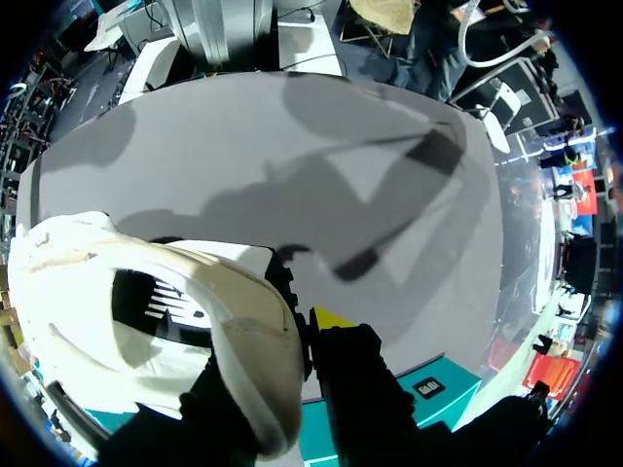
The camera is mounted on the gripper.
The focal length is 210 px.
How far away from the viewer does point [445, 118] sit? Approx. 14.0 in
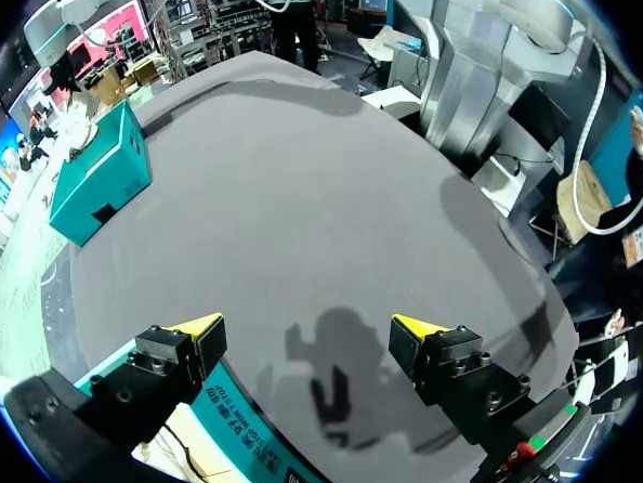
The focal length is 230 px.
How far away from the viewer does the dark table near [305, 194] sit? Approx. 16.4 in
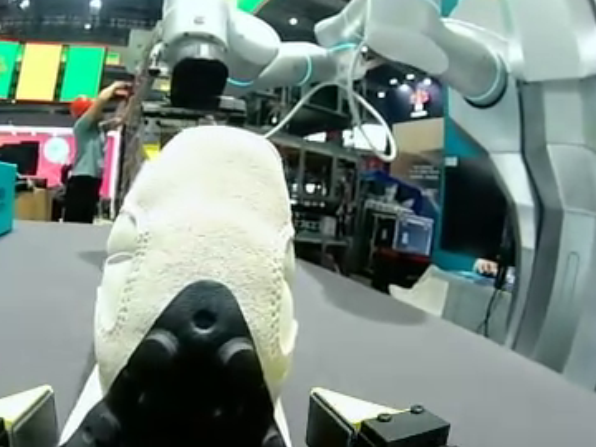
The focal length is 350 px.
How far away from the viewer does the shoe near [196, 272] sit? Approx. 3.3 in
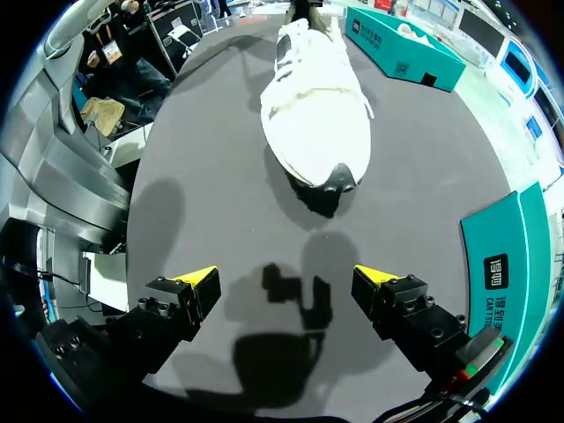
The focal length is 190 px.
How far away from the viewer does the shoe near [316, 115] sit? Approx. 5.6 in
